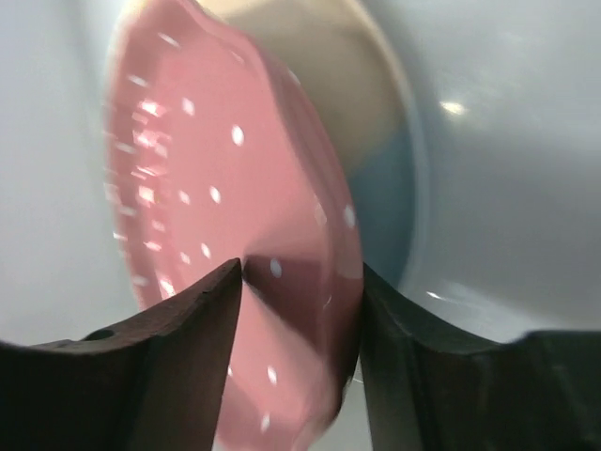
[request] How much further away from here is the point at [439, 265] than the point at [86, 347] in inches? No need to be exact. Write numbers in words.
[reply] three inches
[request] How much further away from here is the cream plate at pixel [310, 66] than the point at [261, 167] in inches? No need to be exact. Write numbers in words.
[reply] one inch
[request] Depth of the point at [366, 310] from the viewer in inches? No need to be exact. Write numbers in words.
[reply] four inches
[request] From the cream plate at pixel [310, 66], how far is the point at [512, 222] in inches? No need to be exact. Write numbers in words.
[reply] four inches
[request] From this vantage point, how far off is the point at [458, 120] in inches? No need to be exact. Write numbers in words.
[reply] five inches
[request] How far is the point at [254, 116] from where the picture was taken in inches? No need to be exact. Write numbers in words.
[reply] five inches
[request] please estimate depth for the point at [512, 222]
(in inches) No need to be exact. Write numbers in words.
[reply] five inches
